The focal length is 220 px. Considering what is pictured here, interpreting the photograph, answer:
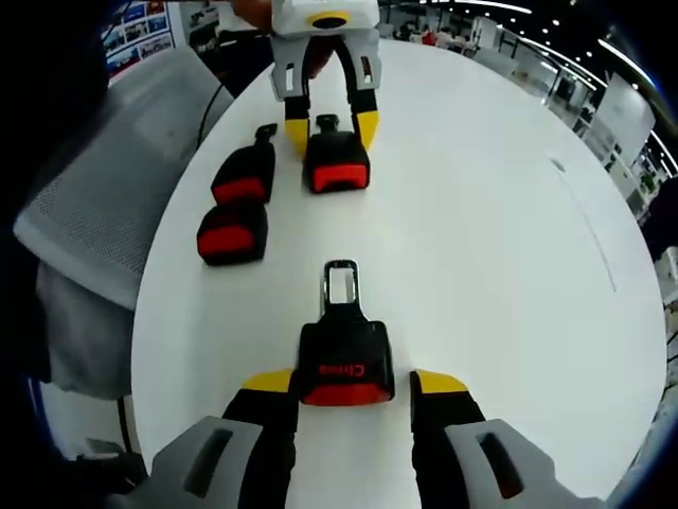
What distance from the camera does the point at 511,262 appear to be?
0.172 m

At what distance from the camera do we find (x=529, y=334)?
0.141 m

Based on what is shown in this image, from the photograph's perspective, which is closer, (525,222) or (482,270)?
(482,270)

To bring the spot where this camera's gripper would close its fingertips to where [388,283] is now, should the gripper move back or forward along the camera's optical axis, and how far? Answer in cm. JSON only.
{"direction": "forward", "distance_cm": 3.7}

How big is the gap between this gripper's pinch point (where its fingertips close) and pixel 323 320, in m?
0.033

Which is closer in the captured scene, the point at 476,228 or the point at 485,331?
the point at 485,331

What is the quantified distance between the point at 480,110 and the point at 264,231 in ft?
1.629

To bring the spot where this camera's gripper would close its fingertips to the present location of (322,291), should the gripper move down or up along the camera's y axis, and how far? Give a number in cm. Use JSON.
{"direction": "up", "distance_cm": 4.2}

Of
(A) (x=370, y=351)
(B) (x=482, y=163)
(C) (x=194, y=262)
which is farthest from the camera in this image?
(B) (x=482, y=163)

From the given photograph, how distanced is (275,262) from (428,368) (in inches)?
5.37

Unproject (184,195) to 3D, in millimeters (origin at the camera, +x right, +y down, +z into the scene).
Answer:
(-188, -80, 206)

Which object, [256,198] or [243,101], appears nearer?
[256,198]

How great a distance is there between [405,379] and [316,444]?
0.075 metres

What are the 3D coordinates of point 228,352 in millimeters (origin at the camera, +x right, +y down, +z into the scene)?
(-84, 64, 136)

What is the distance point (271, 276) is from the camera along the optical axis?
163mm

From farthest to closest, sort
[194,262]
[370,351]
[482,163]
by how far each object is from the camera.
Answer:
1. [482,163]
2. [194,262]
3. [370,351]

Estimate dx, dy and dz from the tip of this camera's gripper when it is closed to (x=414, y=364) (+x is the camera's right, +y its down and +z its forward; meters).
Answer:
(0.043, 0.006, 0.011)

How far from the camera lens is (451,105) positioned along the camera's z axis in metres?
0.325

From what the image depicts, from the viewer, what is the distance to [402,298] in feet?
0.516

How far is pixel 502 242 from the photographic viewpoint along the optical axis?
18.2 centimetres

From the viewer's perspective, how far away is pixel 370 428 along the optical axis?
11.7 cm

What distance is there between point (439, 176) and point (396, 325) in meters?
0.167

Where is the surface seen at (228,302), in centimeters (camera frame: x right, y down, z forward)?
(-8.9, 3.0, 15.3)

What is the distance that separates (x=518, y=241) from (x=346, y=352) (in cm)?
20.5

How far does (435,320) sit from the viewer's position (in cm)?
15.0

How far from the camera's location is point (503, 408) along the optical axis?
11.5 cm

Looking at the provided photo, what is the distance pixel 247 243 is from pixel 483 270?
19.0 cm
